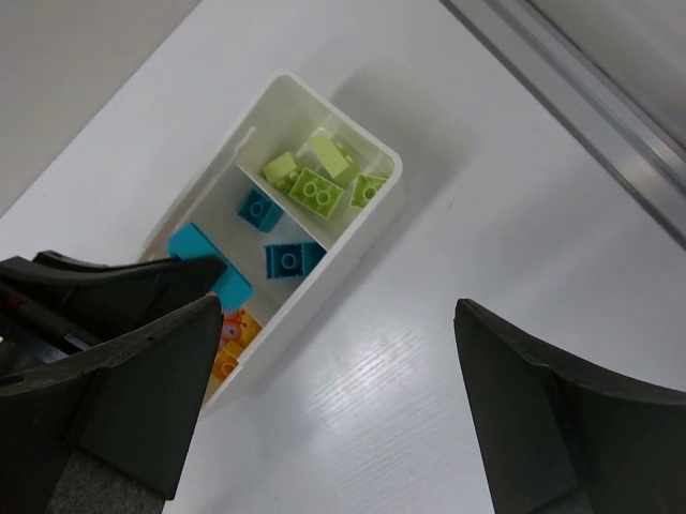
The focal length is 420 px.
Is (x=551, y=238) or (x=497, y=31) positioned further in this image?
(x=497, y=31)

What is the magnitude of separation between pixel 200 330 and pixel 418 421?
291 millimetres

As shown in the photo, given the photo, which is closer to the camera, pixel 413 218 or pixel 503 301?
pixel 503 301

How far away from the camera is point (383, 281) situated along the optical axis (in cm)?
39.2

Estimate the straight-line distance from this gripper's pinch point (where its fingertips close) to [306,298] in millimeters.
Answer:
187

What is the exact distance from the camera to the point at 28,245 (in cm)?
54.7

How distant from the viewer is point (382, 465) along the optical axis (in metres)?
0.379

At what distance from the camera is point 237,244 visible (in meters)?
0.436

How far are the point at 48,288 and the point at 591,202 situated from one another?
1.276 ft

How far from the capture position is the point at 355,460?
0.387 m

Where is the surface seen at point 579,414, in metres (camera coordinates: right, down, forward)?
(0.036, 0.026, 0.066)

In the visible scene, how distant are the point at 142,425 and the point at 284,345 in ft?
0.998

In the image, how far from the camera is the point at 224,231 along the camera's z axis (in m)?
0.427

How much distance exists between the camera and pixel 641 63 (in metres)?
0.323

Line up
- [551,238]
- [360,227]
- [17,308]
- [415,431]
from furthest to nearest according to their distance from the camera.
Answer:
1. [415,431]
2. [551,238]
3. [360,227]
4. [17,308]

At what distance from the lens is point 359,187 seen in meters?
0.380

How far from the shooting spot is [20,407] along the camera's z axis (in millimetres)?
61

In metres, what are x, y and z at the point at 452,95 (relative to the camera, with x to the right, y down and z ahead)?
(0.092, -0.145, 0.384)

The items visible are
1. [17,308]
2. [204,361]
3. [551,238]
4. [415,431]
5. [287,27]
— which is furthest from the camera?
[287,27]

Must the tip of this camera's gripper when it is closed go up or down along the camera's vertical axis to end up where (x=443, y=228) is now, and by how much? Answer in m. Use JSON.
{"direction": "up", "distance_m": 0.042}

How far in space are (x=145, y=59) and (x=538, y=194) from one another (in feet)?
1.545

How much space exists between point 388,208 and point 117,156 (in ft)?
1.198

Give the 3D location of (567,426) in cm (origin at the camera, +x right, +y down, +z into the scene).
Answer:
(3.6, 2.9, 7.0)

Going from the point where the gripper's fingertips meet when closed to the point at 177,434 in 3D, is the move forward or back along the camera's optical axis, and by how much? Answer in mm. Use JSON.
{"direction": "back", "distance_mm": 35}

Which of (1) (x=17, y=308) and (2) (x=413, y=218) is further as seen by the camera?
(2) (x=413, y=218)

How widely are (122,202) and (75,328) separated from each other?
30.5cm

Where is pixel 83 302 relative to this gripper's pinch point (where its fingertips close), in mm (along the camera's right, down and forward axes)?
(-155, 10, 99)
